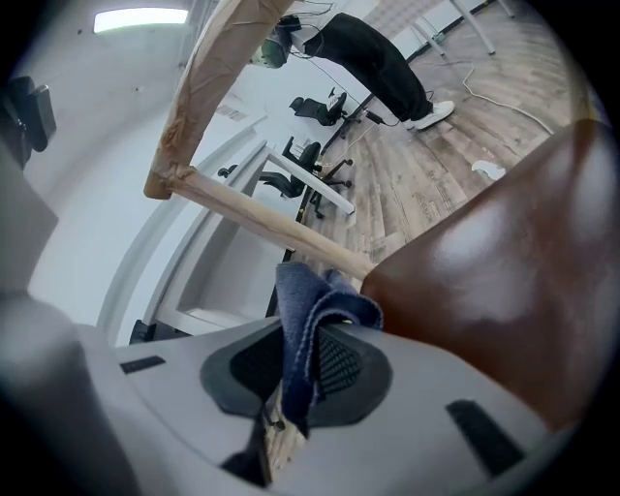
- more distant of point 412,180 / point 229,157: point 229,157
- point 232,296 camera depth: 126.9 cm
- estimated depth of point 236,232: 148.9 cm
- more remote of point 419,296 and point 406,186: point 406,186
